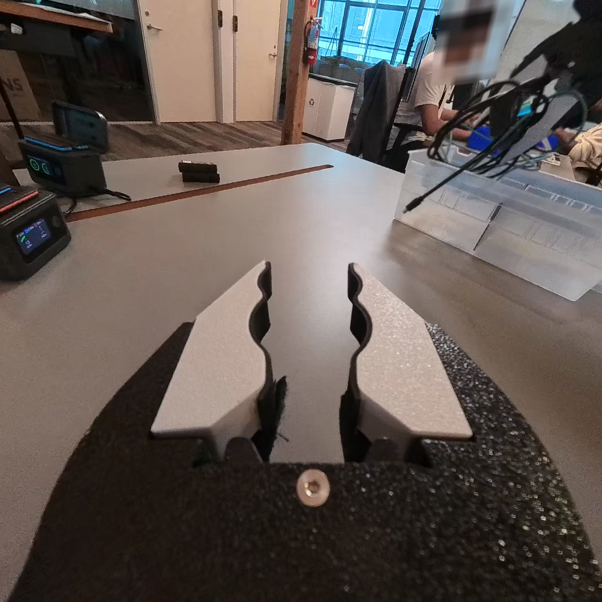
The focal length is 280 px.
Of the two, the point at (339, 91) and the grey table located at (200, 248), which is closest to the camera? -> grey table located at (200, 248)
The point at (94, 150) or the point at (23, 44): which one is farther away from the camera? -> point at (23, 44)
Determine whether the point at (463, 522) or the point at (401, 59) is closer to the camera. -> point at (463, 522)
The point at (520, 225) vs the point at (385, 47), which is nearer the lens? -> point at (520, 225)
Q: distance between the point at (339, 91) and the grey table located at (200, 248)? Use inches. A rough figure will do. Number only. -> 182
I'd like to know the distance between the point at (463, 522) and the point at (385, 47). Use inches. A rough figure will do. Number only. -> 249
